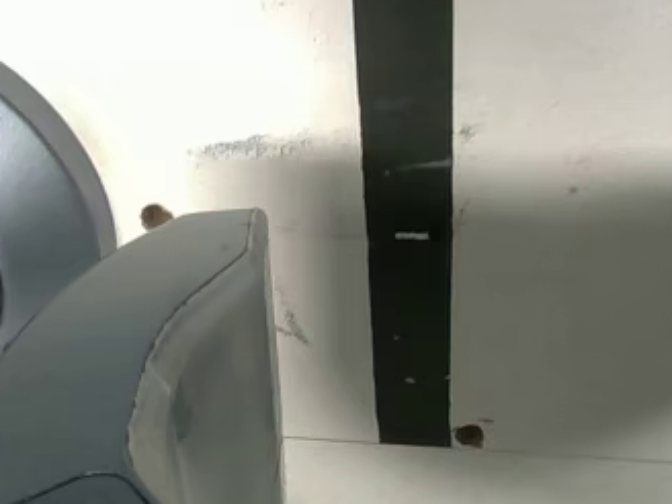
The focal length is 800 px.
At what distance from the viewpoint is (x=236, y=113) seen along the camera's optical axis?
0.18m

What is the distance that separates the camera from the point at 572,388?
0.689 feet

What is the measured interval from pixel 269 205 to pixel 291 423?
0.07 meters

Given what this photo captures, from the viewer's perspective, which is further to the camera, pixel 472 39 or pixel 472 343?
pixel 472 343

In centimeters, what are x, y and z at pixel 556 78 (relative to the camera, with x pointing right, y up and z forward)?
(4.5, 3.5, 17.0)

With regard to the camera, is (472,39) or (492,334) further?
(492,334)

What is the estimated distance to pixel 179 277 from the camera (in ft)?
0.33

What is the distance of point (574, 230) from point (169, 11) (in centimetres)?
10.2

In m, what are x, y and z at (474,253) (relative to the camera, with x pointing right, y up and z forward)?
(0.032, 0.000, 0.193)

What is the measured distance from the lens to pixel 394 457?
0.758ft

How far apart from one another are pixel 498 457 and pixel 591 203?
0.266 feet

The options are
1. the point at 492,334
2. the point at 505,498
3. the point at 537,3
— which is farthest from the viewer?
the point at 505,498

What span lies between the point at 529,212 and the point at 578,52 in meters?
0.04

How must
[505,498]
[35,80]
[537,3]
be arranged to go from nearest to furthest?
1. [537,3]
2. [35,80]
3. [505,498]

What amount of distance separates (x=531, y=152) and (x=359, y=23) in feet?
0.15

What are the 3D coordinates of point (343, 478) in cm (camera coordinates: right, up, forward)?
(0.2, -6.8, 23.9)

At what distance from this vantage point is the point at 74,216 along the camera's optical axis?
0.19 meters

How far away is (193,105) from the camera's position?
7.13 inches

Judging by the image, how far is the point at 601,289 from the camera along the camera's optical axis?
194 millimetres

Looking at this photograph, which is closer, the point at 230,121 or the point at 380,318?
the point at 230,121

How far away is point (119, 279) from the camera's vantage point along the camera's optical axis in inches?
3.92

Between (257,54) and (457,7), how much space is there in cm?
4.3

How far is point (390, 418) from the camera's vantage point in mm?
224
